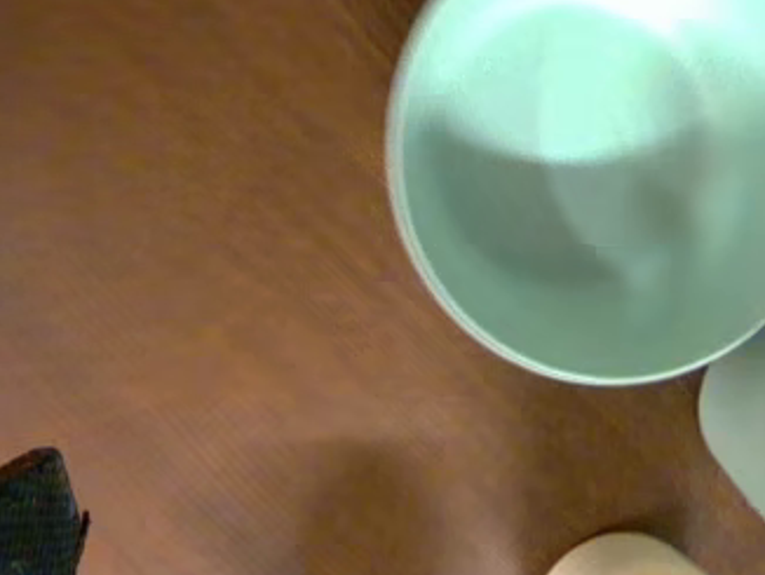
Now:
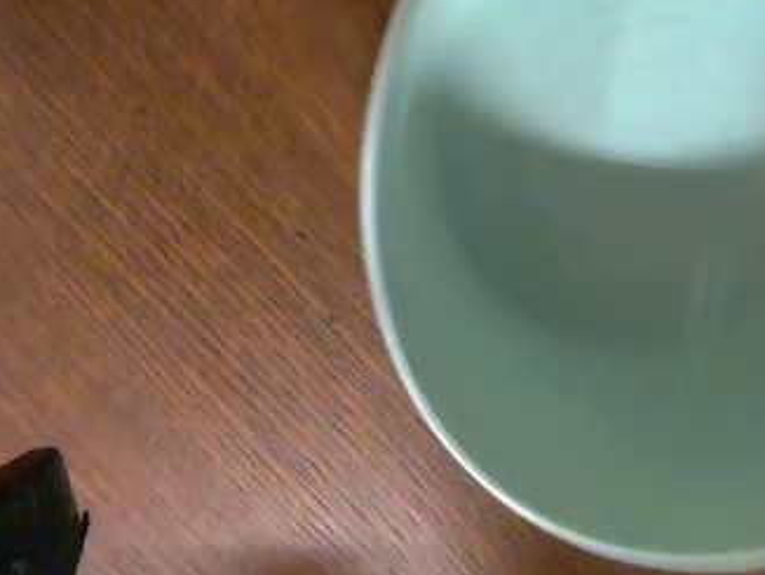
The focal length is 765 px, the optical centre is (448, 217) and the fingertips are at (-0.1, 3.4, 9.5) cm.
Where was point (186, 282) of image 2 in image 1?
[290, 258]
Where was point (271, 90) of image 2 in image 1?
[336, 136]
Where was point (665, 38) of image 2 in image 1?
[572, 88]
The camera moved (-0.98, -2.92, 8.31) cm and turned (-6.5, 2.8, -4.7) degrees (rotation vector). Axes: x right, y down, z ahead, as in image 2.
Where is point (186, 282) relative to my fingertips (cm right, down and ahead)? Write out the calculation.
In image 1: (290, 258)
Lens distortion: small
Without the rotation = (290, 258) rotated by (6.5, -2.8, 4.7) degrees = (251, 156)
Shift in y = 156 - 282 = -126 px
Pixels from centre = 156 - 217 = -61 px
Depth = (focal length * move down - pixels from centre * move ahead) / shift = (765 * (-2.92) - (-61) * 8.31) / (-126) = (-2233.8 - (-506.91)) / (-126) = -1726.89 / (-126) = 13.7 cm
Right of the camera = (x - centre x) * depth / focal length = (186 - 448) * 13.7 / 765 = -4.7 cm
Down from the camera = (y - centre y) * depth / focal length = (282 - 217) * 13.7 / 765 = 1.2 cm
Offset = (right, down, depth) - fingertips = (-4.7, 1.2, 13.7) - (-0.1, 3.4, 9.5) = (-4.6, -2.2, 4.2) cm
If I closed now, would that point be between the fingertips? no
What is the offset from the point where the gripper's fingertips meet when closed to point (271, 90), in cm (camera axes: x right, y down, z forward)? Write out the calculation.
In image 1: (336, 136)
Lens distortion: small
Without the rotation = (336, 136) rotated by (6.5, -2.8, 4.7) degrees = (306, 35)
Shift in y = 35 - 90 = -55 px
Pixels from centre = 35 - 217 = -182 px
Depth = (focal length * move down - pixels from centre * move ahead) / shift = (765 * (-2.92) - (-182) * 8.31) / (-55) = (-2233.8 - (-1512.42)) / (-55) = -721.38 / (-55) = 13.1 cm
Right of the camera = (x - centre x) * depth / focal length = (271 - 448) * 13.1 / 765 = -3.0 cm
Down from the camera = (y - centre y) * depth / focal length = (90 - 217) * 13.1 / 765 = -2.2 cm
Offset = (right, down, depth) - fingertips = (-3.0, -2.2, 13.1) - (-0.1, 3.4, 9.5) = (-2.9, -5.6, 3.6) cm
If I closed now, would that point be between the fingertips? no
